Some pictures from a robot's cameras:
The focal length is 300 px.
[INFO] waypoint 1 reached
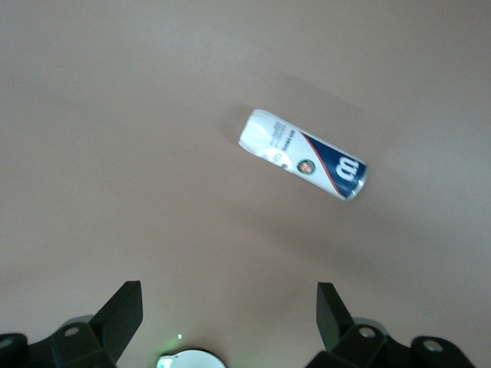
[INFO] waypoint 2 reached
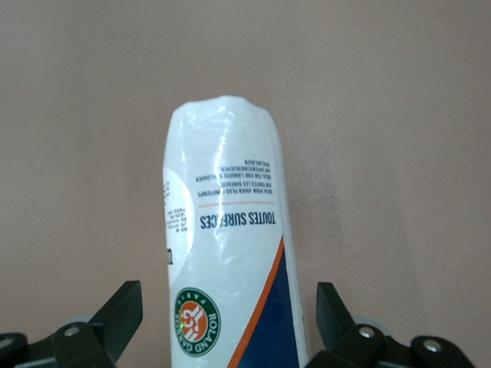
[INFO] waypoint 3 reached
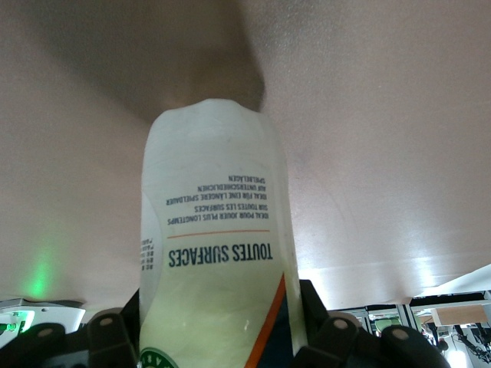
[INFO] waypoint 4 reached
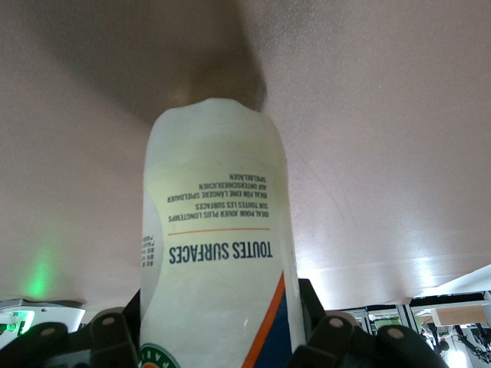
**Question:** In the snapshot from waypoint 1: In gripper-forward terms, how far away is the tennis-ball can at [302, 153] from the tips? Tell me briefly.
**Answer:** About 32.3 cm, forward only.

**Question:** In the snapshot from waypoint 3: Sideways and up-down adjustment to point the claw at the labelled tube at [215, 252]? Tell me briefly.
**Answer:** Jog 0.2 cm left and 4.2 cm up.

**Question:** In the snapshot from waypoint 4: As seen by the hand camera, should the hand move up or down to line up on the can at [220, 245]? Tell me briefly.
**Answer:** That's a move up.

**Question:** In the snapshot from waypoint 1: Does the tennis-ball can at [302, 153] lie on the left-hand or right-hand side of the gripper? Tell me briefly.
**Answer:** I'm going with right.

